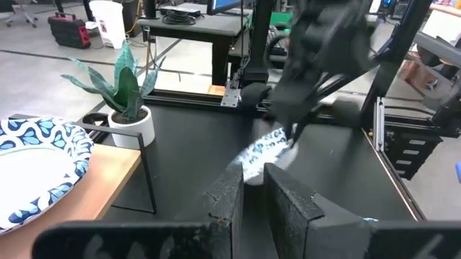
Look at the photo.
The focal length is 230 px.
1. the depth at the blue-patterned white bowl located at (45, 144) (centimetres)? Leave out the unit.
31.2
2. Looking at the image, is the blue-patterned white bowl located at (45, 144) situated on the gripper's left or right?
left
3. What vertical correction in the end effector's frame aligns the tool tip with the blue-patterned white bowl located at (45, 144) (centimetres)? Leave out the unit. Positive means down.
6.7
